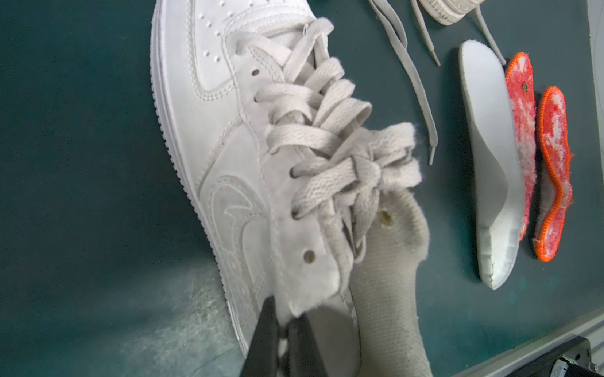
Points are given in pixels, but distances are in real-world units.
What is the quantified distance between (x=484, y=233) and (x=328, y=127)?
0.873 ft

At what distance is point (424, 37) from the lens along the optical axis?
26.2cm

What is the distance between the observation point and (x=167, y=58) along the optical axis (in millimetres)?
109

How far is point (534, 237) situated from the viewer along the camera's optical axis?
36.2 centimetres

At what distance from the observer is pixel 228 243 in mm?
105

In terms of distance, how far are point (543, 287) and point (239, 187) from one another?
46.3 centimetres

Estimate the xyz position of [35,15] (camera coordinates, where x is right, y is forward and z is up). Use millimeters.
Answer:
(-144, 117, 87)

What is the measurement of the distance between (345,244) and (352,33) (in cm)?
20.3

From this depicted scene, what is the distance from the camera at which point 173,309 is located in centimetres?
14.7

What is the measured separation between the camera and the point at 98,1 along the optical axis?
13.0 cm

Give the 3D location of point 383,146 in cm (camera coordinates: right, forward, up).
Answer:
(2.7, 8.5, 1.4)

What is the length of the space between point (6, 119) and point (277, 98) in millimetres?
141

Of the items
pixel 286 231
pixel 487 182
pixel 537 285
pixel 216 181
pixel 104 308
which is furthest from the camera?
pixel 537 285

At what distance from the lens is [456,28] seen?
294 millimetres

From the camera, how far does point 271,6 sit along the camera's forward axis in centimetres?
11.8

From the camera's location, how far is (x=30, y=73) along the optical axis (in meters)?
0.12

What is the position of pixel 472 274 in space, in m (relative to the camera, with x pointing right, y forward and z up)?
(0.187, 0.292, -0.089)

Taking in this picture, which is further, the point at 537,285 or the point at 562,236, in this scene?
the point at 562,236

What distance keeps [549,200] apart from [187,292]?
0.46 meters

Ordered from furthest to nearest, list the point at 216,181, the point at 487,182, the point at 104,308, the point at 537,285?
the point at 537,285 > the point at 487,182 > the point at 104,308 > the point at 216,181

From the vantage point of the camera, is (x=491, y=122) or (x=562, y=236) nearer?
(x=491, y=122)

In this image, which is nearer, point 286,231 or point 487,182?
point 286,231

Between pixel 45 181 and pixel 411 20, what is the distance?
0.32 metres
